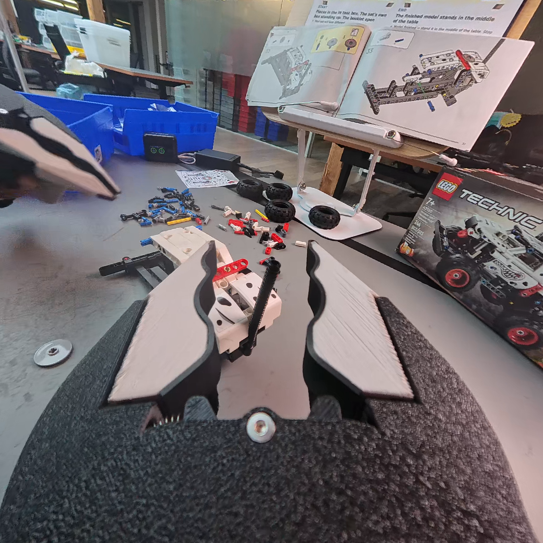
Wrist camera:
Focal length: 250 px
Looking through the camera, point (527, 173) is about 137.6 centimeters away.
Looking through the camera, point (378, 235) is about 46.8 centimeters away.
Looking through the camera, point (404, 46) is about 34.2 centimeters away.
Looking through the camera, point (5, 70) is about 281.2 centimeters away.
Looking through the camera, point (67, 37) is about 343.6 centimeters away.
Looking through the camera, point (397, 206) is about 283.2 centimeters away.
